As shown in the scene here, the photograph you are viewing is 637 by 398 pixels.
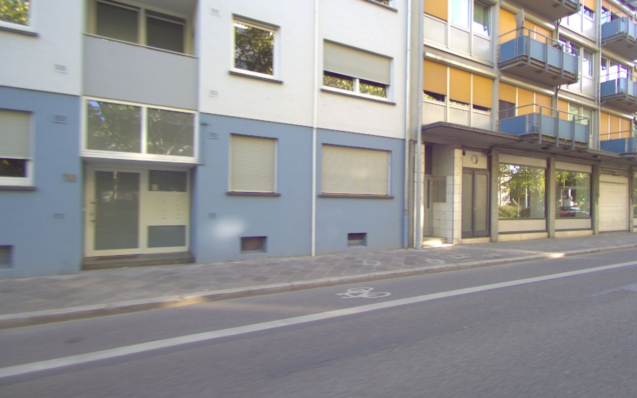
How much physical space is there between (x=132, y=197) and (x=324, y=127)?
509 cm

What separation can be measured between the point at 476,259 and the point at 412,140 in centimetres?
403

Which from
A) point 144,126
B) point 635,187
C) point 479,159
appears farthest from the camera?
point 635,187

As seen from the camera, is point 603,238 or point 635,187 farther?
point 635,187

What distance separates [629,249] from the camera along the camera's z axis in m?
12.1

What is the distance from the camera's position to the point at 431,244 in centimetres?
1163

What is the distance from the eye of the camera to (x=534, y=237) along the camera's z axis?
14.0m

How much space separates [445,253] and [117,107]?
9233 mm

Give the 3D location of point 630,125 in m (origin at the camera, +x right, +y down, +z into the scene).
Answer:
(17.76, -4.05, 19.56)

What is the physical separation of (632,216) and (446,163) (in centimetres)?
1566

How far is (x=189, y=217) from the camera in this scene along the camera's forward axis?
8.96m

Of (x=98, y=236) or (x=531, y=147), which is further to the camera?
(x=531, y=147)

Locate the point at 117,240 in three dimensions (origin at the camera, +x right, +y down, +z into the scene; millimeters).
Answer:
(-4729, 942, 8356)

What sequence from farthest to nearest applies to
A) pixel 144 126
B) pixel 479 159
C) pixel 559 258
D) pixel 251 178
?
pixel 479 159, pixel 559 258, pixel 251 178, pixel 144 126

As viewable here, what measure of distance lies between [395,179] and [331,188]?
229cm

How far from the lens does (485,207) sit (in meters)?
13.2

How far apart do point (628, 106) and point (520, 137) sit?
1121 centimetres

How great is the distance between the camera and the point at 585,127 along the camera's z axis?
1380 centimetres

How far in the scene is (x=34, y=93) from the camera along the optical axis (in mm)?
6677

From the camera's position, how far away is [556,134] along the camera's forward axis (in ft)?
42.4

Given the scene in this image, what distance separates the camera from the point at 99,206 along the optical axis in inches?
324

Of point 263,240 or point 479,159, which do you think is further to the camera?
point 479,159

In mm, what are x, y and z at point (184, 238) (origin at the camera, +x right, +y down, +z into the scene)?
(-3435, 970, 9048)
